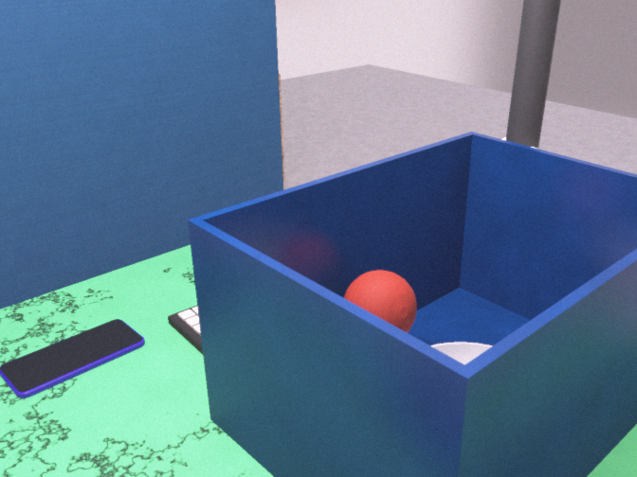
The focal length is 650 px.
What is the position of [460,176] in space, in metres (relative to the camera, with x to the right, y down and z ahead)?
(0.176, -0.077, 0.800)

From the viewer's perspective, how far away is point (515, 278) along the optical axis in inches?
31.65

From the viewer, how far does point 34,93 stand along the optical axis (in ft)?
3.168

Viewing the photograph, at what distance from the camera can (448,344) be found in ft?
2.256

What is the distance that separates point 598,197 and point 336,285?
29.9cm

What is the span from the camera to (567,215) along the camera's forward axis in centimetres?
72.0

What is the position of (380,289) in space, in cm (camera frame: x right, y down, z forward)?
(6.2, 5.1, 64.4)

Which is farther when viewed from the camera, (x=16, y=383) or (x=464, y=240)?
(x=464, y=240)

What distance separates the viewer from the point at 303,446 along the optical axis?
530mm

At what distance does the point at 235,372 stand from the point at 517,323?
38.7 cm

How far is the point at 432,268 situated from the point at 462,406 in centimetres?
46.1

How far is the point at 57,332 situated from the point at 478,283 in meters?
0.534

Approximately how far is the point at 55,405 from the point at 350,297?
325 mm

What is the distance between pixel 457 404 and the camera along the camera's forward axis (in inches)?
14.70

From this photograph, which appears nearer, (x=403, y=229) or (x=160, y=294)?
(x=403, y=229)

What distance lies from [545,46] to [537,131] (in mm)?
102

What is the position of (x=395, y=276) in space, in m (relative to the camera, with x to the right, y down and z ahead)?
(0.079, 0.039, 0.662)

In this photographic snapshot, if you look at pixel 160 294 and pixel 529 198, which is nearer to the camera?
pixel 529 198

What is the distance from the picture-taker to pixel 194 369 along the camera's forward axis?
2.418 feet

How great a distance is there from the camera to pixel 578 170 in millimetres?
693

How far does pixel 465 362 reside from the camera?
27.06 inches
